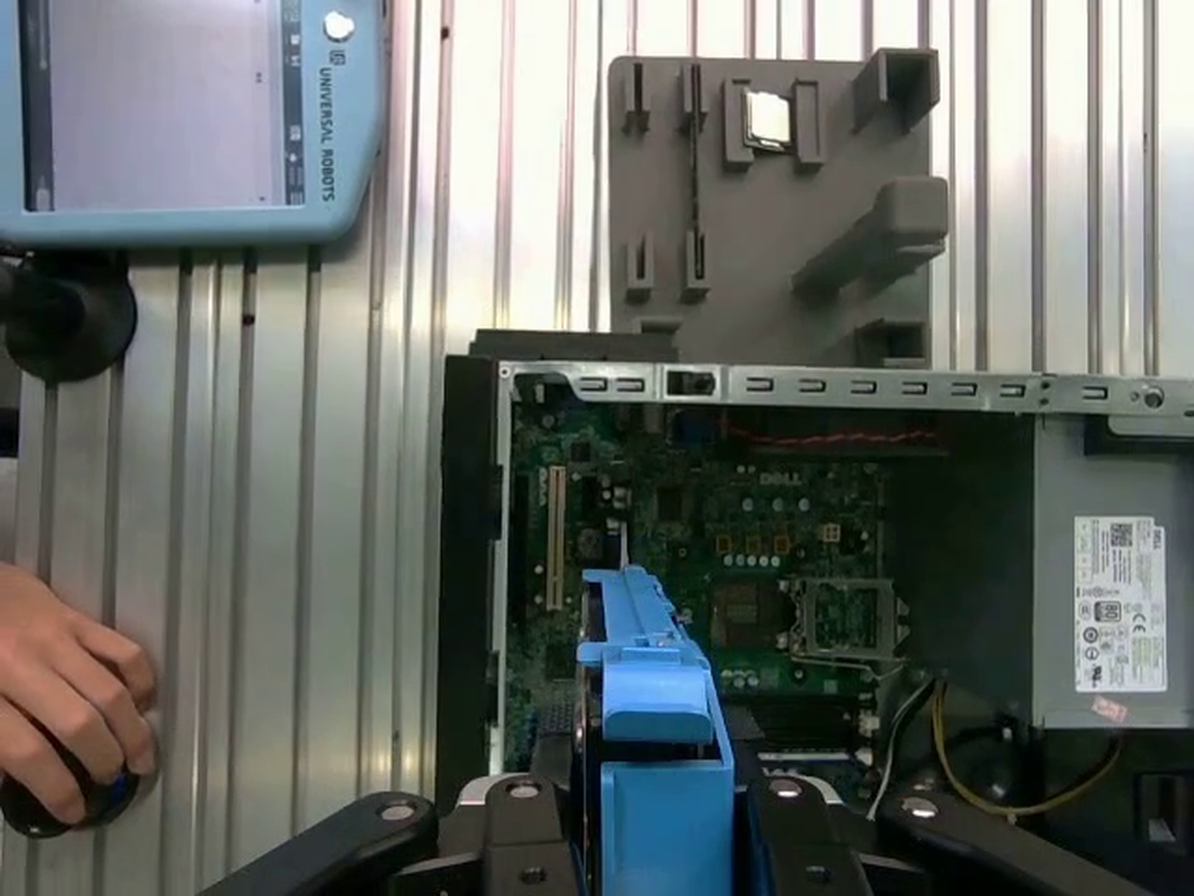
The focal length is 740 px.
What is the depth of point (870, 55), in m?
0.49
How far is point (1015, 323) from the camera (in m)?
0.49
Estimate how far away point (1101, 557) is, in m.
0.33
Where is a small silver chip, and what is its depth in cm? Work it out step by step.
Pixel: (769, 112)
Edge pixels: (766, 94), (766, 148)
Size in pixels = 148 - 94 = 54 px
Real size ~ 3.5 cm
Distance = focal length * real size / size in pixels = 740 * 3.5 / 54 = 48.0 cm
